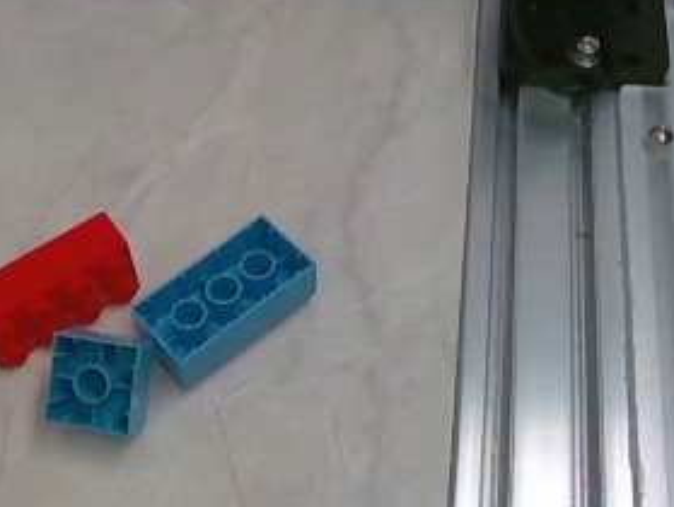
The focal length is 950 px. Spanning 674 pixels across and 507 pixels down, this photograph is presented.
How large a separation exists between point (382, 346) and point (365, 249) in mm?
44

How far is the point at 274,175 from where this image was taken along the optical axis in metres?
0.404

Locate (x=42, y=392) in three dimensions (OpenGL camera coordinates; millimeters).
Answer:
(-110, -52, -342)

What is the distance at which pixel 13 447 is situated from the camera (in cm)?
32.9

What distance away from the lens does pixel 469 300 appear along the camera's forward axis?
36.9 cm

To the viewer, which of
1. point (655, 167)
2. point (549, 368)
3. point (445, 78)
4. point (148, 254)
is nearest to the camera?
point (549, 368)

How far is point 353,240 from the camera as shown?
0.384m

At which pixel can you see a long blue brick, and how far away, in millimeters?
(225, 298), 353 millimeters

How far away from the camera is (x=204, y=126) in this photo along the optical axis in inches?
16.52

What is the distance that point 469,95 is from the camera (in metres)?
0.430

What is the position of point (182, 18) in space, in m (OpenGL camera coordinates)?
(-0.076, 0.115, -0.460)

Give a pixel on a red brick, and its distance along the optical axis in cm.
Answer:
[47, 286], 33.4 cm

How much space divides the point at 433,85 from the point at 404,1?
58 mm

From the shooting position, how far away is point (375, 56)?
0.444 meters

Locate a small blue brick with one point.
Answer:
[97, 380]

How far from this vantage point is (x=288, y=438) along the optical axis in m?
0.334

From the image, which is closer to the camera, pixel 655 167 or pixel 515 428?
pixel 515 428

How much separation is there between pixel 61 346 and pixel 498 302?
0.542 feet

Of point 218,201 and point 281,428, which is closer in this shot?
point 281,428

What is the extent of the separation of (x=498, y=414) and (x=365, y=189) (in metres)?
0.110
